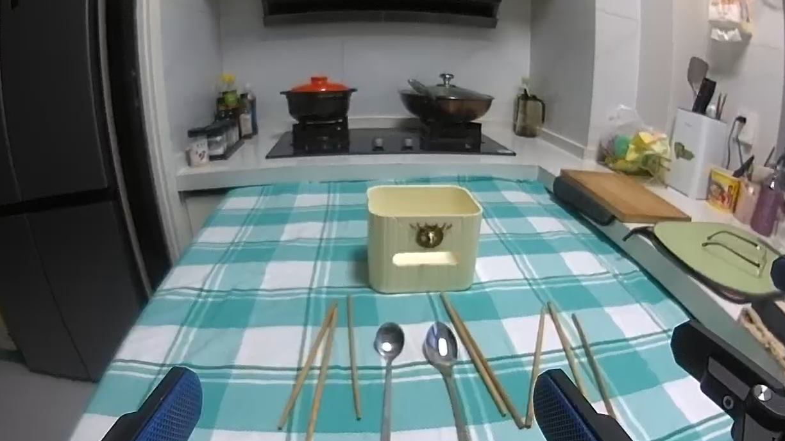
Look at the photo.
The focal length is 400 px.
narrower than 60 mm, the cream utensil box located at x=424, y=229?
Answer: no
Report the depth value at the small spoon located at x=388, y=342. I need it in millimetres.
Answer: 466
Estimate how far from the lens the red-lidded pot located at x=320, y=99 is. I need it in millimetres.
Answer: 1164
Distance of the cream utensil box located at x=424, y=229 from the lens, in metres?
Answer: 0.535
